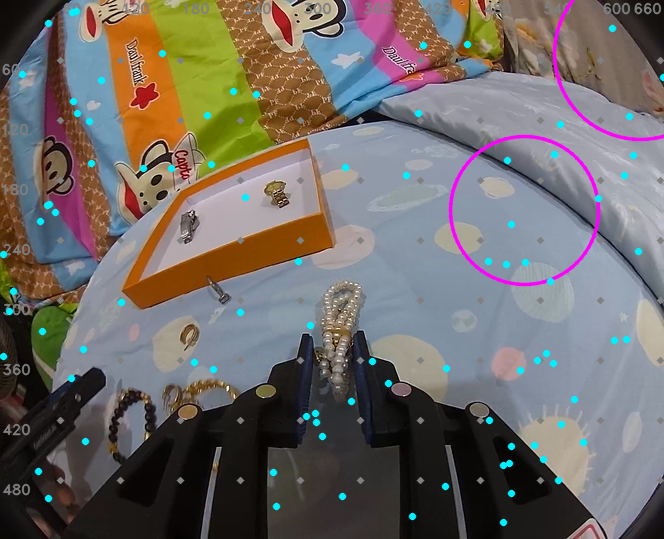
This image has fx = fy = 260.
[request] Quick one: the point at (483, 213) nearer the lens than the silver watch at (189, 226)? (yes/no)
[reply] yes
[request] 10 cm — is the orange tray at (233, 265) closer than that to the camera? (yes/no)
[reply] no
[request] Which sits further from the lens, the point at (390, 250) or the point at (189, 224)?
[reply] the point at (189, 224)
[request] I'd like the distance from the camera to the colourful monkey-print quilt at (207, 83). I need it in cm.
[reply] 35.1 cm
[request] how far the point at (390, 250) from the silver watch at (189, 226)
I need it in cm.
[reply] 23.7 cm
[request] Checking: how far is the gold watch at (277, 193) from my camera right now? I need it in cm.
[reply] 24.5 cm
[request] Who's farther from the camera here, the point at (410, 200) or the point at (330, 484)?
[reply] the point at (410, 200)
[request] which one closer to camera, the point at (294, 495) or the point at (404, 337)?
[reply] the point at (294, 495)
